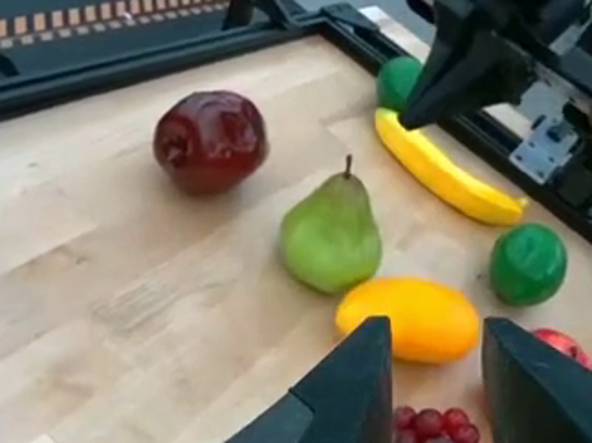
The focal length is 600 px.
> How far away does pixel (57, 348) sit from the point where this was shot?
That's 13.7 in.
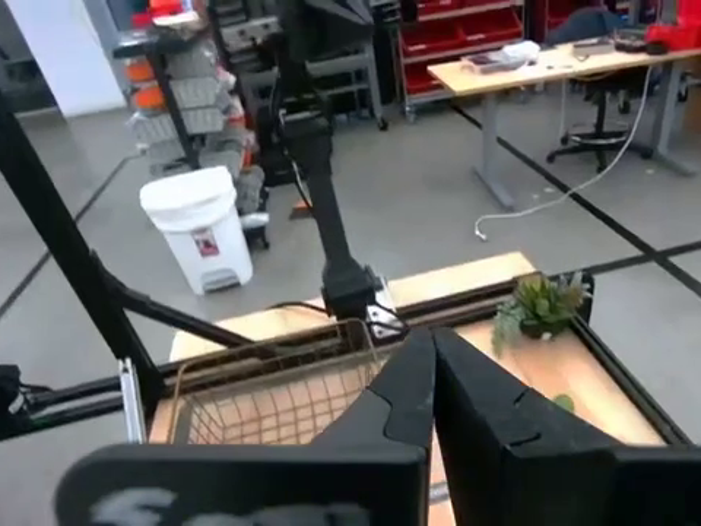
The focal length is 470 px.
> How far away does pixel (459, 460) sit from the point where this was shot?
That's 3.1 in.
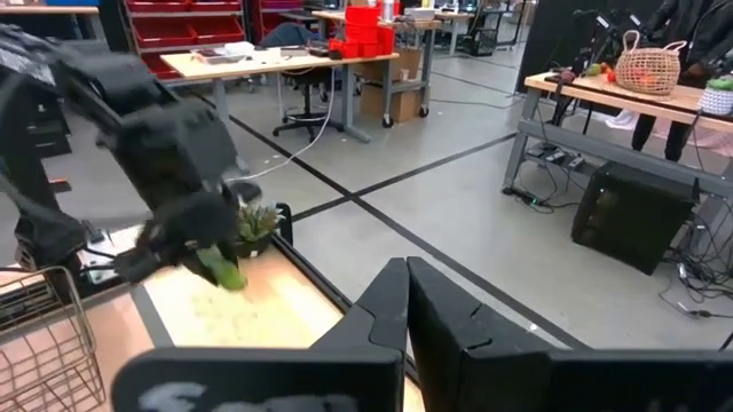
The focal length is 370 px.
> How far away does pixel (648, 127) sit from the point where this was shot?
That's 96.1 in.
